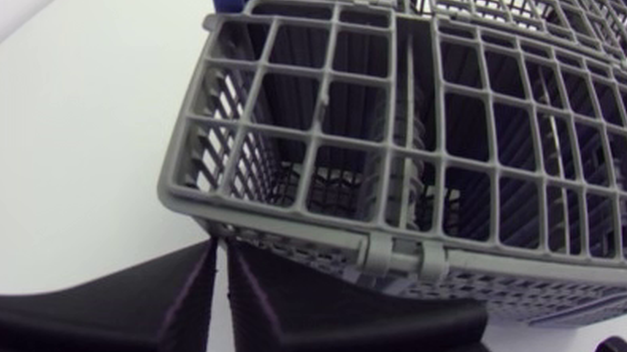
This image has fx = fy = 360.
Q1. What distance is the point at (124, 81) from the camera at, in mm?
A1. The camera is 256 millimeters from the point at (124, 81).

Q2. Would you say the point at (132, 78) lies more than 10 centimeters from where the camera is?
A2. yes

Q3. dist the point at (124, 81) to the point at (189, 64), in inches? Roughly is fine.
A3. Just about 2 inches.

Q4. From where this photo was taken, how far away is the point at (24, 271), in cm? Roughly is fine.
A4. Maybe 18 centimeters.

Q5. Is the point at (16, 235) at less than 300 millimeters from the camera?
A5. yes

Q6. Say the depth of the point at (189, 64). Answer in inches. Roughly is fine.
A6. Somewhere near 10 inches.

